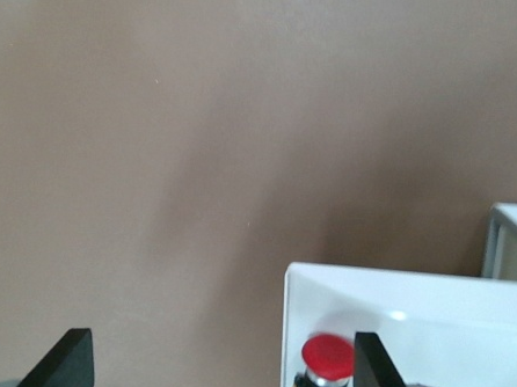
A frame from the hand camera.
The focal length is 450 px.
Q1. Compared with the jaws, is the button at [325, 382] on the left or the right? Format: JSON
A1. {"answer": "right"}

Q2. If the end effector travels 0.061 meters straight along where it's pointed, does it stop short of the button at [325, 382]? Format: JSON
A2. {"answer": true}

